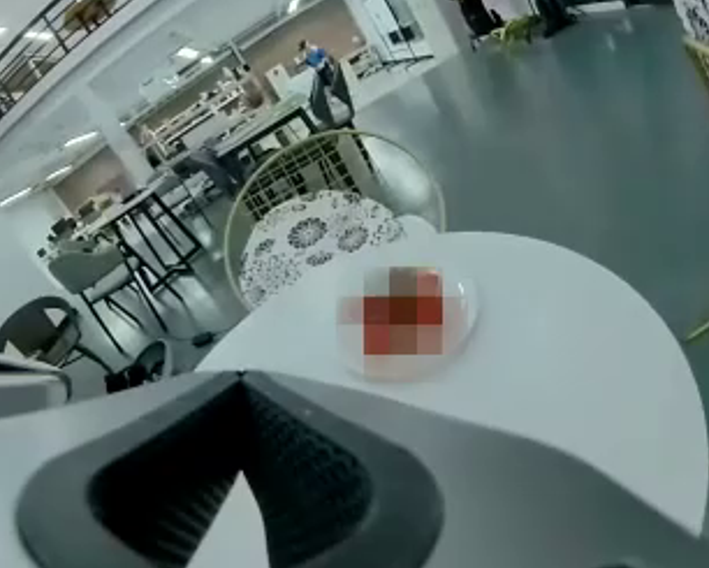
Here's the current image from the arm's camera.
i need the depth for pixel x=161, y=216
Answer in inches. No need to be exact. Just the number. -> 112
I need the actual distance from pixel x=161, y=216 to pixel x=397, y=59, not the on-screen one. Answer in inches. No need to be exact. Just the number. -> 173
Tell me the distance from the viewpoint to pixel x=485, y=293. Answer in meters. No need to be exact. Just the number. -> 0.36
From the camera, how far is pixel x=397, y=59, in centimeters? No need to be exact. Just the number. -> 492
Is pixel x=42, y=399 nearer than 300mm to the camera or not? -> Yes.
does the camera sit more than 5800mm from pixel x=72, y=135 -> No.
